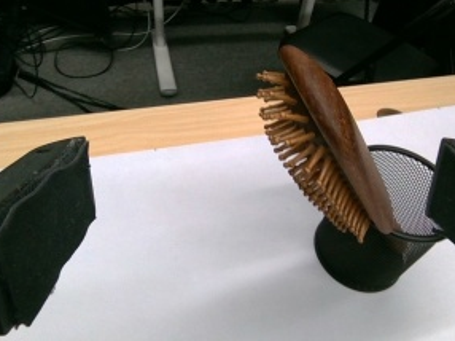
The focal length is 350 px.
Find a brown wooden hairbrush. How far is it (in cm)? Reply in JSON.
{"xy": [312, 131], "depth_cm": 15.8}
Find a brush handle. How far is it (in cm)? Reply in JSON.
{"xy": [314, 85], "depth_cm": 15.2}
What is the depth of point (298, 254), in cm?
32.0
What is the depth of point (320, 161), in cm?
15.7
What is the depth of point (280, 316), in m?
0.280
